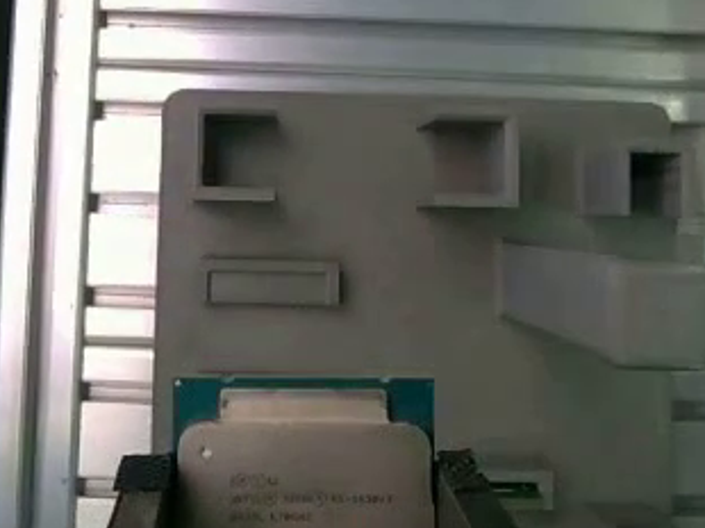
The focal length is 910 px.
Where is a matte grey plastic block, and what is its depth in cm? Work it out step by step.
Pixel: (633, 310)
Opposite edges: (600, 356), (612, 257)
Size in the image = sqrt((612 - 600)^2 + (356 - 257)^2) = 100 px
Real size: about 2.8 cm
Depth = focal length * real size / size in the image = 910 * 2.8 / 100 = 25.5 cm
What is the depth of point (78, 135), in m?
0.39
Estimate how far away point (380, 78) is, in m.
0.40
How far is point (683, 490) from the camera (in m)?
0.38
